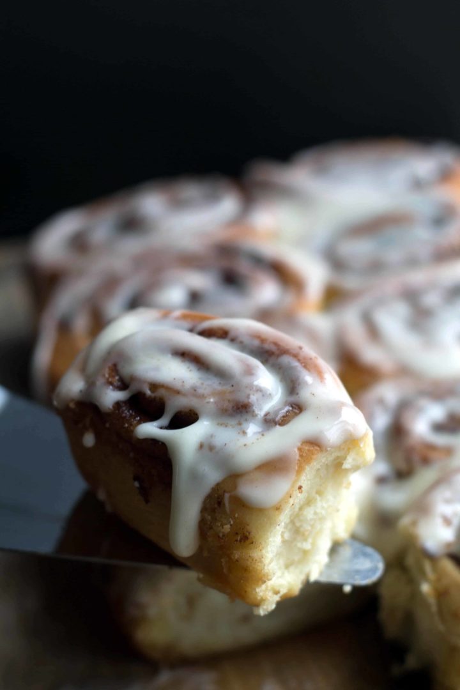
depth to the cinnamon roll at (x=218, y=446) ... 12.9 in.
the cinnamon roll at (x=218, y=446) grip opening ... 3.2 in.
